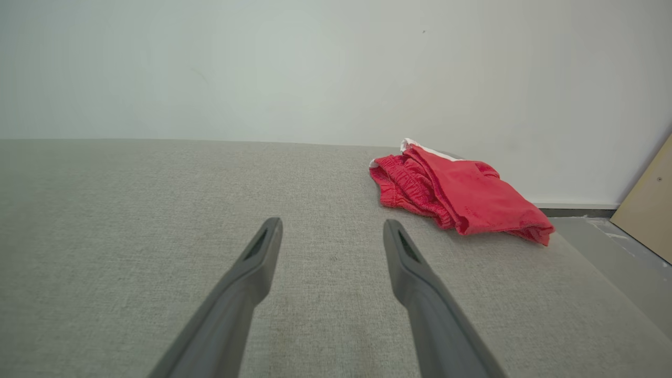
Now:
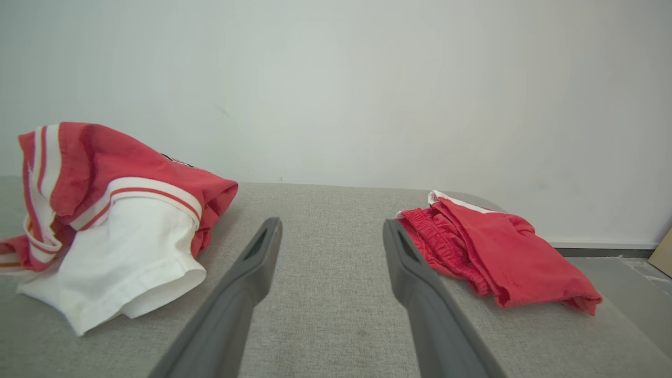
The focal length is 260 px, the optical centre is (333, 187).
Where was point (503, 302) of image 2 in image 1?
[463, 230]
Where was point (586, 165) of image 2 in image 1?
[556, 127]
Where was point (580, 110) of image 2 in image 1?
[554, 73]
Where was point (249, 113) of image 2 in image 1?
[224, 73]
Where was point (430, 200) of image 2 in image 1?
[402, 148]
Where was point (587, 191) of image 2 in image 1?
[557, 154]
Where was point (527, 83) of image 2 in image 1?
[504, 44]
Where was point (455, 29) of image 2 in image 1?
out of view
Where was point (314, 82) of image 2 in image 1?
[291, 40]
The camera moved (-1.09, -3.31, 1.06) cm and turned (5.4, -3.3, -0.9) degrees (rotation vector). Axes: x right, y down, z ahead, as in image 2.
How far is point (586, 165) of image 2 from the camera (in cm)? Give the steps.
Match in image 1: (556, 127)
Lens distortion: too large to triangulate
Depth ≈ 69.4 cm
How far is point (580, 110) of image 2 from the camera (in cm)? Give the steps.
Match in image 1: (554, 73)
Lens distortion: too large to triangulate
Depth ≈ 63.1 cm
